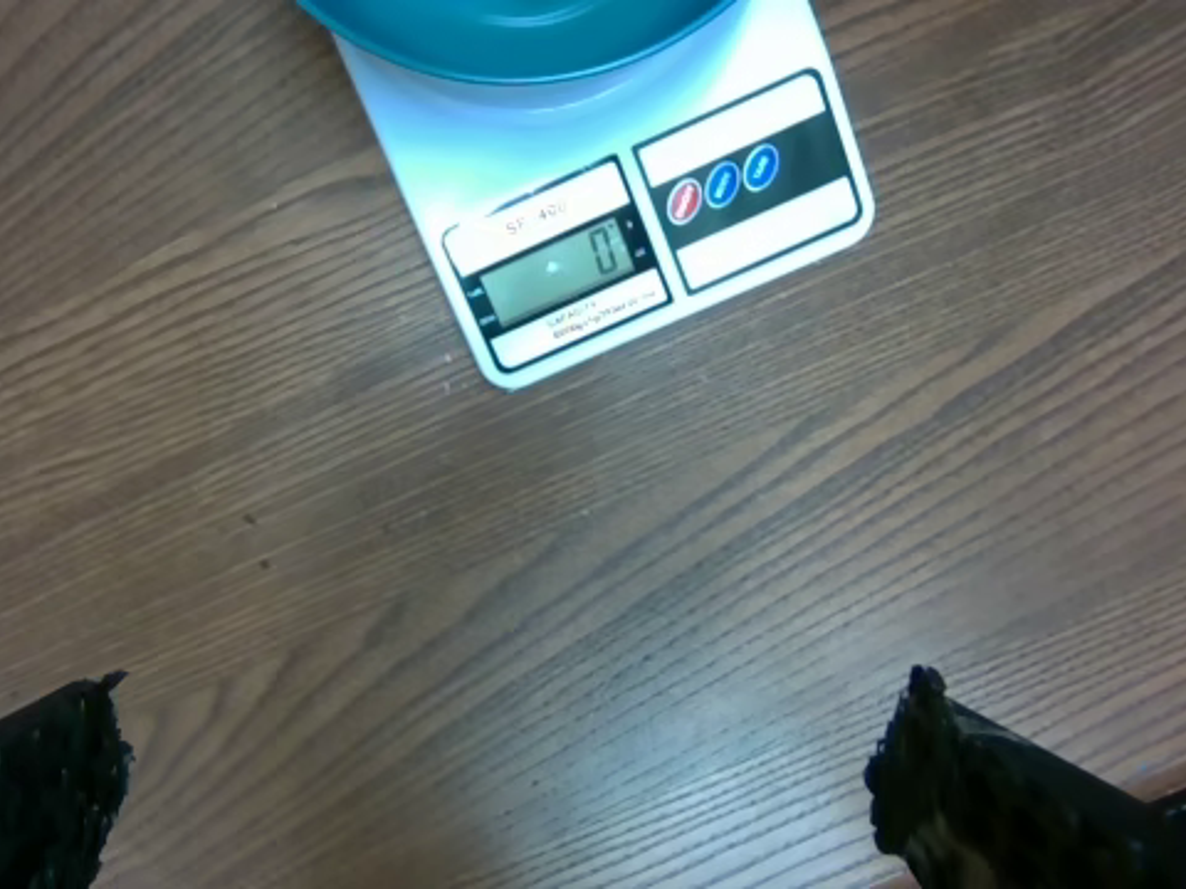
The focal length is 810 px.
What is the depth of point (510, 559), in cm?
31.9
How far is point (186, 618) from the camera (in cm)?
32.6
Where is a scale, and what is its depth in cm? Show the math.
Position in the image: (621, 193)
Opposite edges: (415, 219), (823, 44)
Span in pixels = sqrt((823 - 415)**2 + (219 - 44)**2) = 444 px
True span ~ 15.2 cm
Distance from the camera = focal length * true span / span in pixels = 810 * 15.2 / 444 = 27.7 cm
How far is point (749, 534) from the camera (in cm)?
31.4
